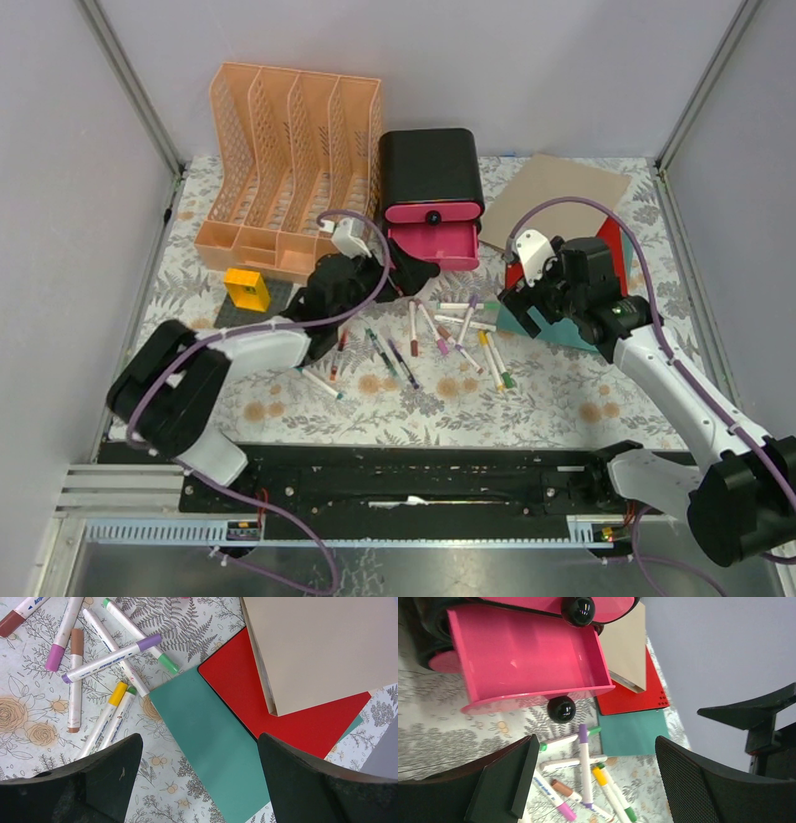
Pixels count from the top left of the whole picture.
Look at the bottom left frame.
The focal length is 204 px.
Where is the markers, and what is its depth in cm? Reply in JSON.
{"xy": [108, 659], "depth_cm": 23.6}
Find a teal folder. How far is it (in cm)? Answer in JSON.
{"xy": [211, 733], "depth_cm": 29.4}
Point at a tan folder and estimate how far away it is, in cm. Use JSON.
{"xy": [324, 649], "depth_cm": 30.9}
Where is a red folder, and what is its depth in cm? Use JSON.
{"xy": [262, 701], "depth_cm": 30.1}
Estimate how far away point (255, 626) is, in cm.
28.7
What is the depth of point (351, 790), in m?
0.057
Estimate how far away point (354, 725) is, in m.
0.379
